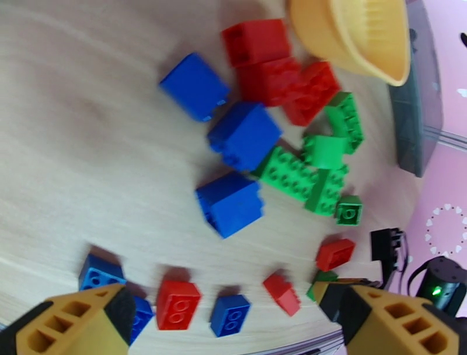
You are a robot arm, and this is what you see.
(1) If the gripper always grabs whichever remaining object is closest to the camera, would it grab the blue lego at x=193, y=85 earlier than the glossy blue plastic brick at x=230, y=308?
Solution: yes
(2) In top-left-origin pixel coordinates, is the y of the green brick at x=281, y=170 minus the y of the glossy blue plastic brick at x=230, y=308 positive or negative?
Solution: negative
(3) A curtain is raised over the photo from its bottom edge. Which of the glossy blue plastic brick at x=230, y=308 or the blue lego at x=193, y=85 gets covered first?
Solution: the glossy blue plastic brick
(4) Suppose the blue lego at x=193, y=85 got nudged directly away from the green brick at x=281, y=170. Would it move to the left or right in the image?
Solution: left
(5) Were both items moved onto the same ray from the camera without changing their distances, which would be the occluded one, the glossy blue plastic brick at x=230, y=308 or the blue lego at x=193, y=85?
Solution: the glossy blue plastic brick
